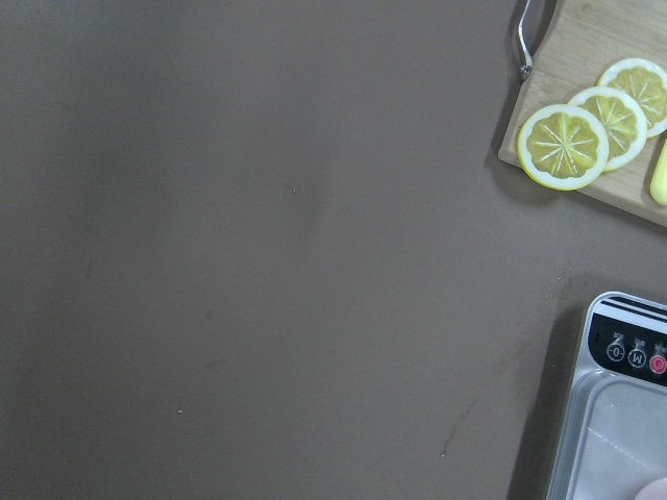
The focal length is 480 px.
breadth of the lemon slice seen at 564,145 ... 5.8 cm
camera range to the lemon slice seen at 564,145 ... 31.8 cm
